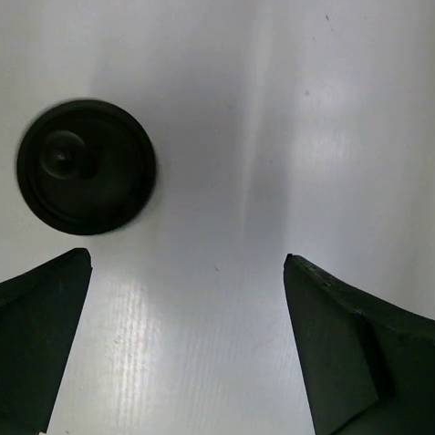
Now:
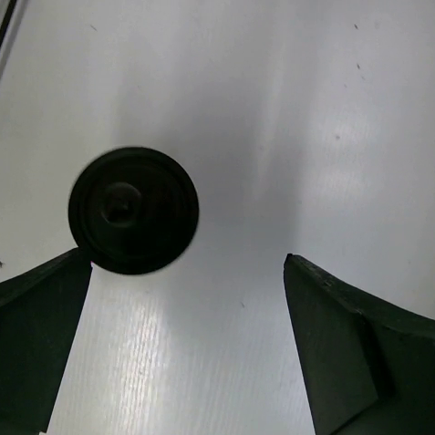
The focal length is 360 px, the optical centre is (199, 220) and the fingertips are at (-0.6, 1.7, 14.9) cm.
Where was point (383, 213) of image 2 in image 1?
[359, 172]
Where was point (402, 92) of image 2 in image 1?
[373, 44]
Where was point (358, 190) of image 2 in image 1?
[337, 152]
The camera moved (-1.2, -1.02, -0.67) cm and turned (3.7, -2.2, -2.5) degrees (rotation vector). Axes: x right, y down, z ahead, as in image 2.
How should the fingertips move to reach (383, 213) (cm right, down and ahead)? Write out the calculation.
Match in image 1: (359, 172)
Lens distortion: too large to triangulate
Estimated depth: about 28.7 cm
Right of the camera = (x - centre x) * depth / focal length = (383 - 199) * 28.7 / 360 = 14.7 cm
Down from the camera = (y - centre y) * depth / focal length = (213 - 220) * 28.7 / 360 = -0.6 cm
Offset = (right, down, depth) - fingertips = (14.7, -0.6, 28.7) - (-0.6, 1.7, 14.9) = (15.3, -2.3, 13.8) cm
Between the fingers? no
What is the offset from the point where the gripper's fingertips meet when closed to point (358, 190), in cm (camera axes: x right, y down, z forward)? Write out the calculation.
Match in image 1: (337, 152)
Lens distortion: small
Corrected for the turn = (337, 152) rotated by (-3.7, 2.2, 2.5) degrees = (354, 181)
Disparity in y = 181 - 190 = -9 px, too small to triangulate
Estimated depth: about 28.6 cm
Right of the camera = (x - centre x) * depth / focal length = (358 - 199) * 28.6 / 360 = 12.6 cm
Down from the camera = (y - centre y) * depth / focal length = (190 - 220) * 28.6 / 360 = -2.4 cm
Offset = (right, down, depth) - fingertips = (12.6, -2.4, 28.6) - (-0.6, 1.7, 14.9) = (13.2, -4.1, 13.7) cm
Between the fingers? no
